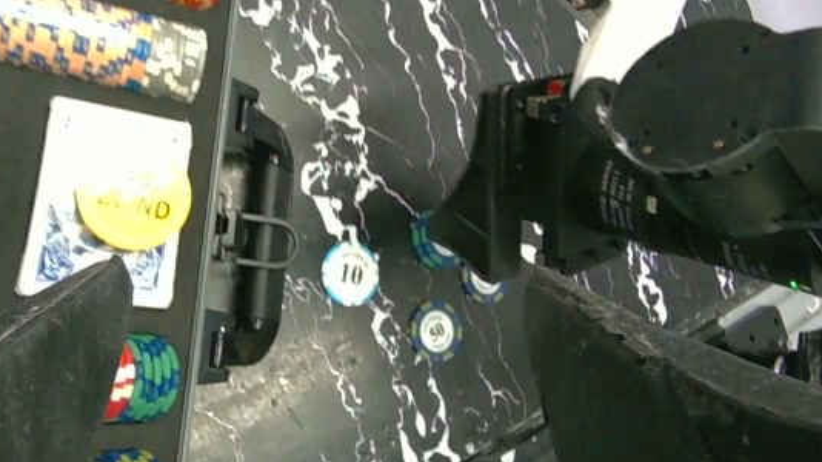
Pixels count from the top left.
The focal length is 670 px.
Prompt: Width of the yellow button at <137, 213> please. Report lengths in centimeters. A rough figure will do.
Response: Somewhere near 3 cm.

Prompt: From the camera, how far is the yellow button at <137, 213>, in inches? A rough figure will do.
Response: The yellow button at <137, 213> sits about 12 in away.

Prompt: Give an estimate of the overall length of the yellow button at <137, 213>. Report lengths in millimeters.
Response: 45 mm end to end.

